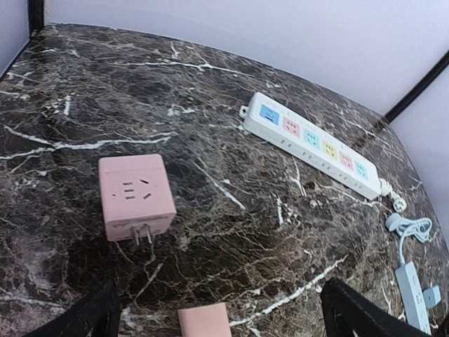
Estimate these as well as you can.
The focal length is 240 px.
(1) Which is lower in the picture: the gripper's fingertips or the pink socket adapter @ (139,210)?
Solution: The gripper's fingertips.
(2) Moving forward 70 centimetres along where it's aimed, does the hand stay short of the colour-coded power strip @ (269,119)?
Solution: No.
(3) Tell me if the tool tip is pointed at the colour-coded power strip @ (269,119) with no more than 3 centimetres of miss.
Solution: No.
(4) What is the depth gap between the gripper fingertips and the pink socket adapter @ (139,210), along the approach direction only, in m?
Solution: 0.090
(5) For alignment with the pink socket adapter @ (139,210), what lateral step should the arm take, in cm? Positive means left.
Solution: 6.6
